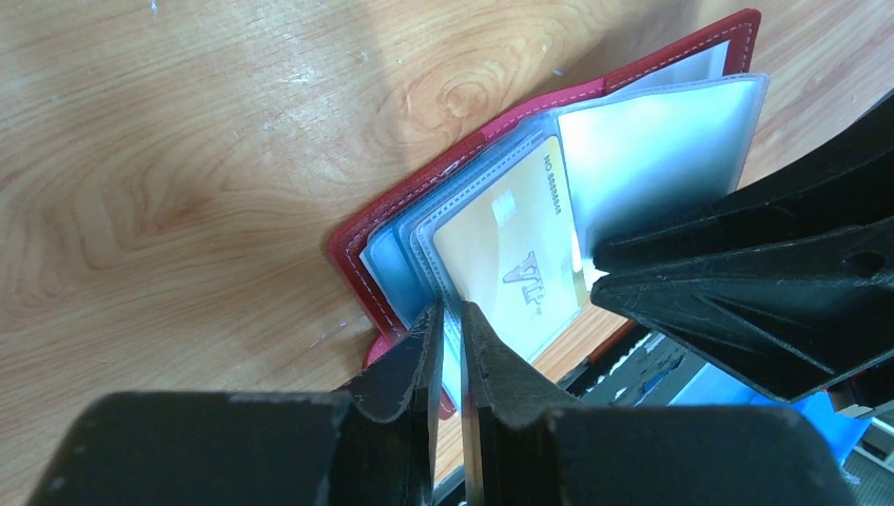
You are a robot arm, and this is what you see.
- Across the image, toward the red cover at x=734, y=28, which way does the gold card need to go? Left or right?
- Right
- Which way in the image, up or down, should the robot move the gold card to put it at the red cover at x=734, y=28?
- Up
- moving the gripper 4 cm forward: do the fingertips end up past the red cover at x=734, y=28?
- No
